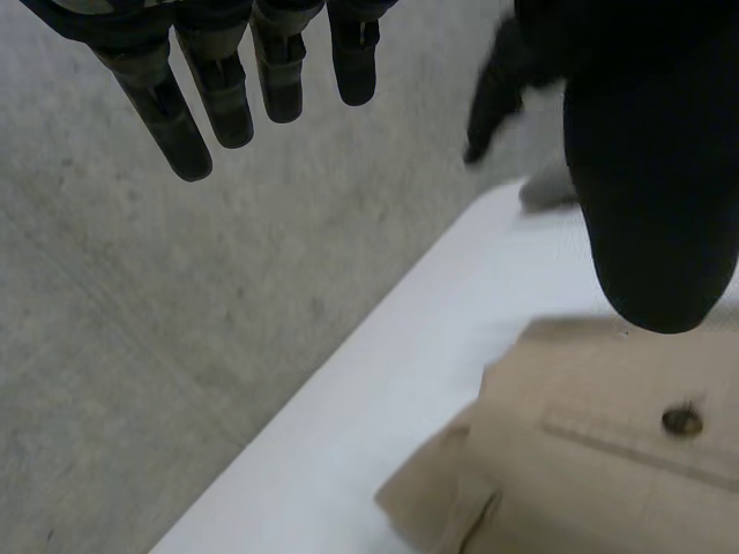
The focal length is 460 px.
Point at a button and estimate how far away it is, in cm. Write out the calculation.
Location: (681, 421)
Edges: (677, 405), (686, 436)
Size in the image = √((686 − 677)² + (436 − 405)²) = 32 px
True size ≈ 1.9 cm
Depth = focal length × true size ÷ size in the image = 460 × 1.9 ÷ 32 = 27.3 cm
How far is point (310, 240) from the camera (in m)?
0.72
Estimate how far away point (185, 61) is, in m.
0.64
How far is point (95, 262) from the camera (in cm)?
55.6
